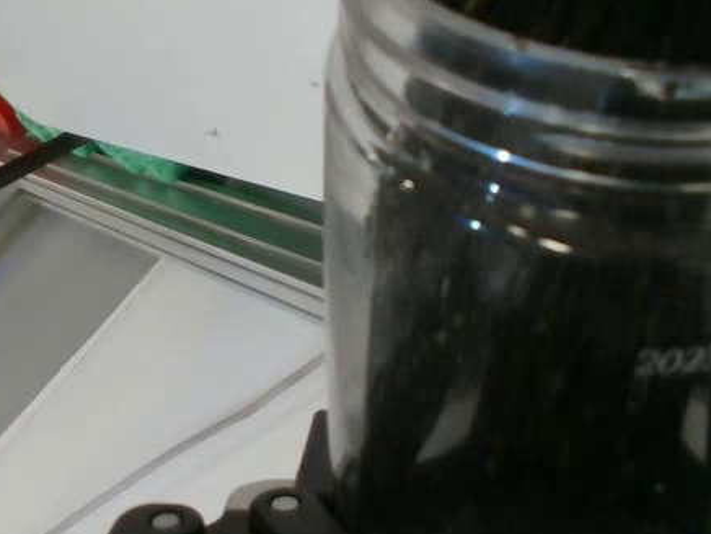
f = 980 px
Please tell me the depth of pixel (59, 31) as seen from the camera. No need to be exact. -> Its depth is about 59 cm.
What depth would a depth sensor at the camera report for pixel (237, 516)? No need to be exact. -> Roughly 14 cm from the viewpoint.
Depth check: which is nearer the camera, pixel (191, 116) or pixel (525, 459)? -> Pixel (525, 459) sits closer.
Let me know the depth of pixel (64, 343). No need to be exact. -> I'd say 91 cm.
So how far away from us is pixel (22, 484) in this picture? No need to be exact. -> Its depth is about 82 cm.
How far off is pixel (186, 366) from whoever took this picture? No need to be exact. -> It's roughly 82 cm from the lens.
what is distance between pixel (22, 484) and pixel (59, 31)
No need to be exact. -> approx 41 cm
